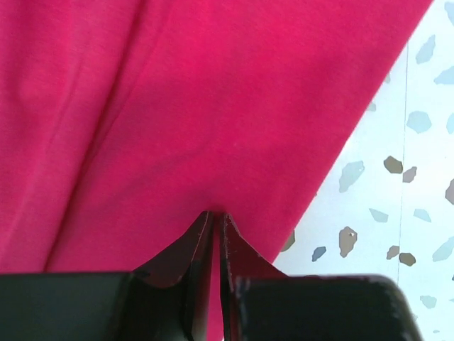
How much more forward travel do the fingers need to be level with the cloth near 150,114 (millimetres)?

31

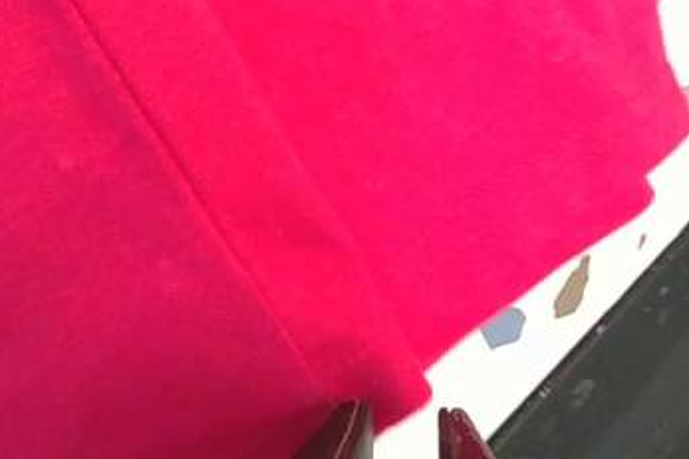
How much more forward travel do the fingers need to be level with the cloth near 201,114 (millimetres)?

27

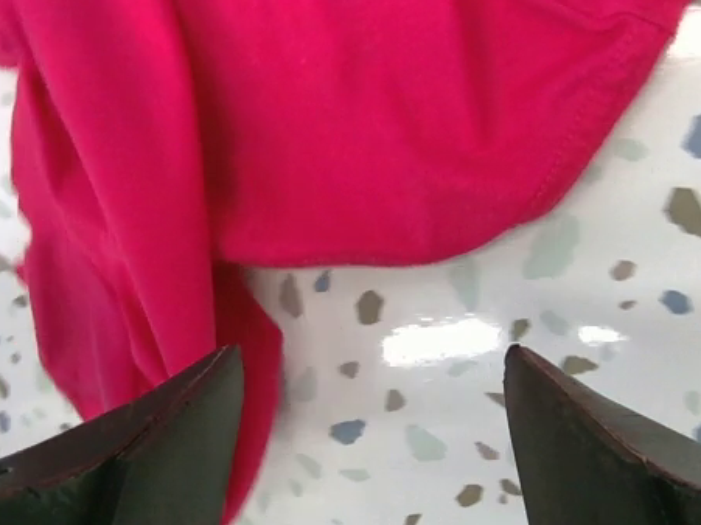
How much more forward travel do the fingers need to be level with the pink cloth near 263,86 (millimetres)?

139

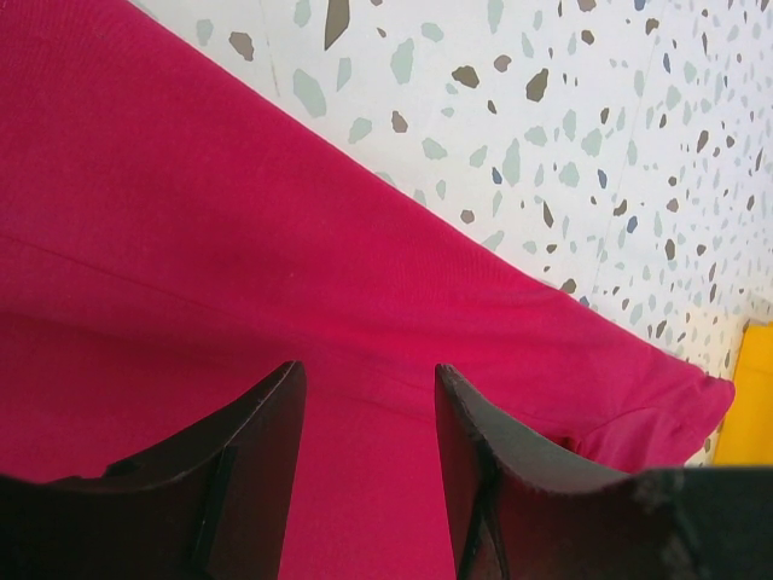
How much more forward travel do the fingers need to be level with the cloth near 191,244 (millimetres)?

53

